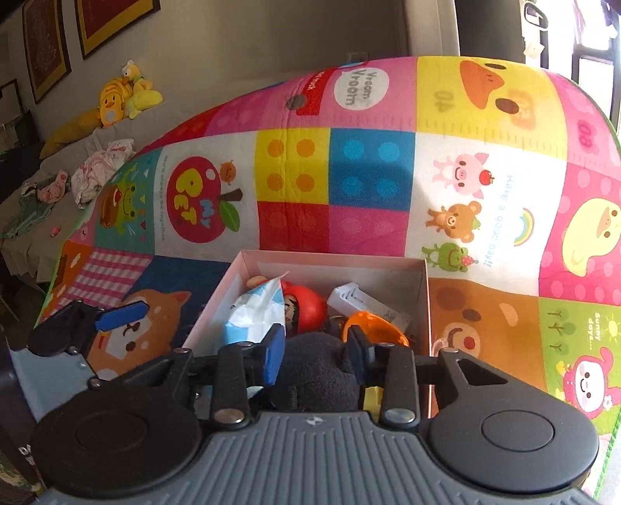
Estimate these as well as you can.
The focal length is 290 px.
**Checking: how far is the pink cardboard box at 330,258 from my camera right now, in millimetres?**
Roughly 285 millimetres.

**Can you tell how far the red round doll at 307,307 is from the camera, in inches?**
That's 10.3 inches.

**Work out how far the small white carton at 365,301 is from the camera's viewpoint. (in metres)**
Somewhere near 0.273 metres.

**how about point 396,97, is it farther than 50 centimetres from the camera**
no

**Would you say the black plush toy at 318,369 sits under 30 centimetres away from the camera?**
yes

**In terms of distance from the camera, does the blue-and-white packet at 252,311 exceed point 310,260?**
no

